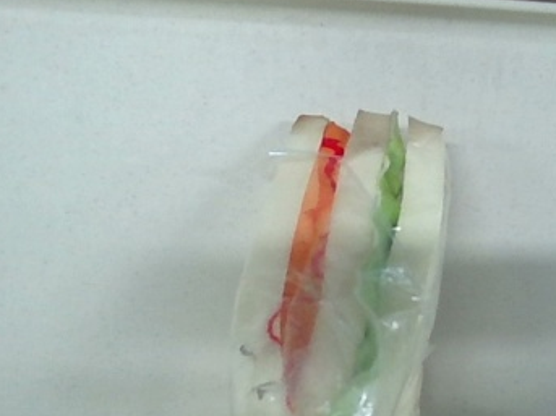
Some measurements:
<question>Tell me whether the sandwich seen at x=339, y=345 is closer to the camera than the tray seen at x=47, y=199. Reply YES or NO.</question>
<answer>YES.</answer>
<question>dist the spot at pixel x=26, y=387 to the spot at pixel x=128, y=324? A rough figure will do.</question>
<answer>Taking depth into account, the spot at pixel x=26, y=387 and the spot at pixel x=128, y=324 are 4 cm apart.</answer>
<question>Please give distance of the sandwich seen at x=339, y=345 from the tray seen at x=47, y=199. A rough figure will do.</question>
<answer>The sandwich seen at x=339, y=345 and the tray seen at x=47, y=199 sit about 13 cm from each other.</answer>
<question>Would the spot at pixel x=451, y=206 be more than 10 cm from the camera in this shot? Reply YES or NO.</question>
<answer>YES.</answer>
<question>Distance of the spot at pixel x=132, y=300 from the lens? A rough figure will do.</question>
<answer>The distance from the camera to the spot at pixel x=132, y=300 is 22 cm.</answer>
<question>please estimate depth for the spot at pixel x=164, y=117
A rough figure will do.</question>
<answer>The distance from the camera to the spot at pixel x=164, y=117 comes out to 22 cm.</answer>
